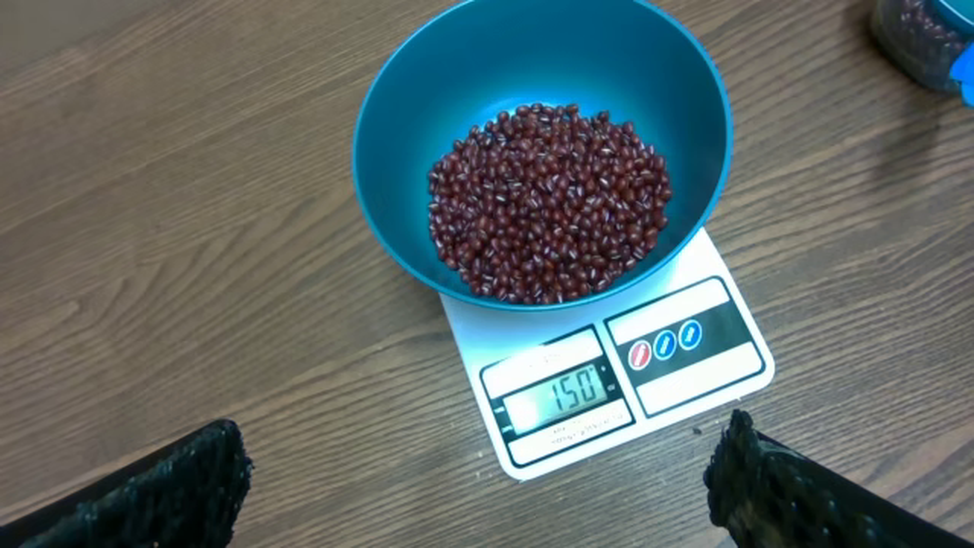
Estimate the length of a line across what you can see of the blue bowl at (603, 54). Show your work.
Actual span ≈ 16.5 cm
Edge pixels: (353, 155), (731, 155)
Apparent span = 731 - 353 = 378 px
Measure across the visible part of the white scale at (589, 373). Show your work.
Actual span ≈ 15.4 cm
Edge pixels: (473, 392), (740, 294)
Apparent span = √((740 - 473)² + (392 - 294)²) = 284 px
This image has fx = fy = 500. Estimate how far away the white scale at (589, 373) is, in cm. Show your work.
Depth = focal length × actual span / apparent span = 500 × 15.4 / 284 = 27.1 cm
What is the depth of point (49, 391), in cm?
33.0
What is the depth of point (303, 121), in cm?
37.2
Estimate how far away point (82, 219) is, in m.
0.373
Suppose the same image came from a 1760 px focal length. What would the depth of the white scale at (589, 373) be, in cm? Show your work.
Depth = focal length × actual span / apparent span = 1760 × 15.4 / 284 = 95.4 cm
